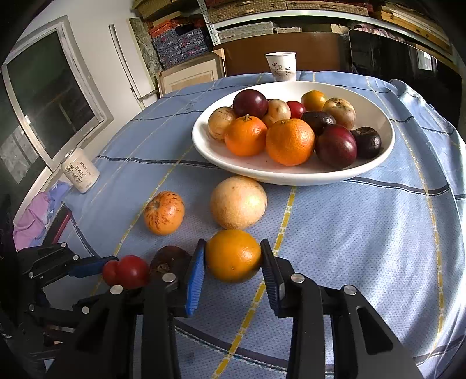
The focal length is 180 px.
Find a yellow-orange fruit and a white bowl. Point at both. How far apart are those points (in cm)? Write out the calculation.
Yellow-orange fruit: at (233, 255), depth ≈ 10.3 cm
White bowl: at (291, 175), depth ≈ 12.4 cm
Offset in the image plane ≈ 6.5 cm
Depth offset = 12.4 - 10.3 = 2.1 cm
Distance = √(offset in the image plane² + depth offset²) = √(6.5² + 2.1²) = 6.8 cm
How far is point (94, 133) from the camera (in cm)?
97.8
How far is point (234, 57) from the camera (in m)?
0.987
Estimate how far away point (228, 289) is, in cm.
12.0
